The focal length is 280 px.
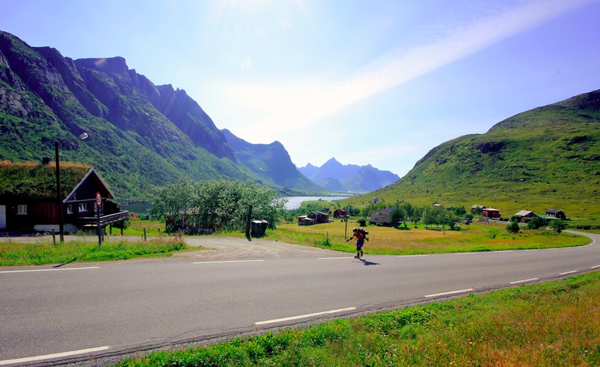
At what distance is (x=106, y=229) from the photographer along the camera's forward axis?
39.5 m

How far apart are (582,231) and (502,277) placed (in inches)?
3095

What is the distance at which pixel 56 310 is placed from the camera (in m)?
6.37

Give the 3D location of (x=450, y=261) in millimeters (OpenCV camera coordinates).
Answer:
(8592, 4477, 15883)

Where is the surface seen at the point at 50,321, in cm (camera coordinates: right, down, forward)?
(-527, 292, 587)

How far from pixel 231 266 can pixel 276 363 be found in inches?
269

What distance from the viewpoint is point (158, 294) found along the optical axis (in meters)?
7.71

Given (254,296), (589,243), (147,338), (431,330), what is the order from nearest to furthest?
1. (147,338)
2. (431,330)
3. (254,296)
4. (589,243)

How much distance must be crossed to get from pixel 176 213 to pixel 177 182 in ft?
16.4

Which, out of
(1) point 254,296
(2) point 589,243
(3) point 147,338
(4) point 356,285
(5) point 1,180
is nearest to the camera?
(3) point 147,338

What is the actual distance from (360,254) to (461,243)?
19.2 metres

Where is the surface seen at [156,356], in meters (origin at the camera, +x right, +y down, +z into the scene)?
(-2.40, 2.90, 4.64)

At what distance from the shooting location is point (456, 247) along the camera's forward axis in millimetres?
22125

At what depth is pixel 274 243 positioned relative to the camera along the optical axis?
1867cm

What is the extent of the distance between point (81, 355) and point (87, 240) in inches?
674

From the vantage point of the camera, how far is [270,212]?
33.5m

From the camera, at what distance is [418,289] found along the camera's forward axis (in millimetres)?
9969

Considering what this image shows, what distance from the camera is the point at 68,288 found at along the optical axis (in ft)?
25.6

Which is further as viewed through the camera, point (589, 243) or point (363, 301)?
point (589, 243)

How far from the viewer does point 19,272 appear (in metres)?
9.09

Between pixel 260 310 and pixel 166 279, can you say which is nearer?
pixel 260 310

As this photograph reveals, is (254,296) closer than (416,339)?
No

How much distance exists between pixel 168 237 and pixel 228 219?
15.4 meters
